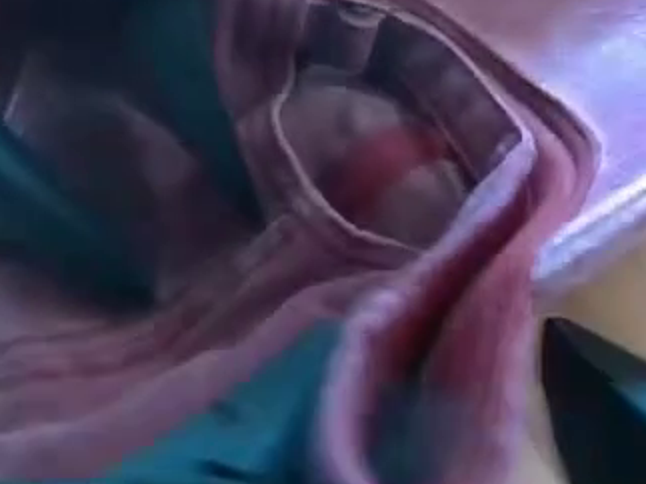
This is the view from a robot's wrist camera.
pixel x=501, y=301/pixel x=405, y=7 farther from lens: pixel x=405, y=7
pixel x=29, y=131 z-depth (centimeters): 16.7
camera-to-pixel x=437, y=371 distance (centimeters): 10.7
